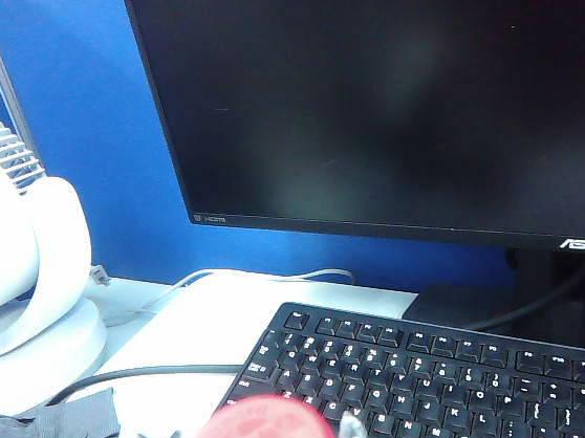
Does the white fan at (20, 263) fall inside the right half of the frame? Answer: no
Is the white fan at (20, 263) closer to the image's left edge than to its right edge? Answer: yes
